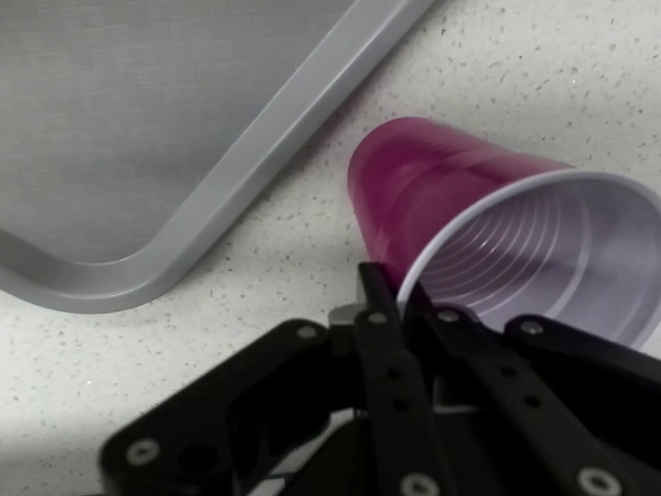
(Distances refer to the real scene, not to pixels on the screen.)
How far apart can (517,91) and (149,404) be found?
273 mm

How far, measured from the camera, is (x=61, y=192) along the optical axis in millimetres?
223

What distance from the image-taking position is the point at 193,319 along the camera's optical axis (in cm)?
28.1

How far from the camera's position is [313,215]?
0.858ft

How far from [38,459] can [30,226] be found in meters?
0.176

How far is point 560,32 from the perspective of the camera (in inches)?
9.32

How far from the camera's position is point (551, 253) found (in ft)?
0.650

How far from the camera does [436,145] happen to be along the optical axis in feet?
0.624

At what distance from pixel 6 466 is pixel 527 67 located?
1.257ft

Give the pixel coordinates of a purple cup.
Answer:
(410, 175)

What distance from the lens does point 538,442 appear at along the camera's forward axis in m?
0.080

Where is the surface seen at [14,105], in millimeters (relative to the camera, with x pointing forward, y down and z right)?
(200, -60, -131)

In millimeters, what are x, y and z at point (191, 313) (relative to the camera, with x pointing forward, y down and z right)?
(278, 37, -79)

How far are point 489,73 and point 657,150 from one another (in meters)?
0.113

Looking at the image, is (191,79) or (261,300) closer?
(191,79)

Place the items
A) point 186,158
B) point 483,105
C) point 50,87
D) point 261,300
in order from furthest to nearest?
point 261,300, point 483,105, point 186,158, point 50,87

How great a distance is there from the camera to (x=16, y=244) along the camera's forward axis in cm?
23.0
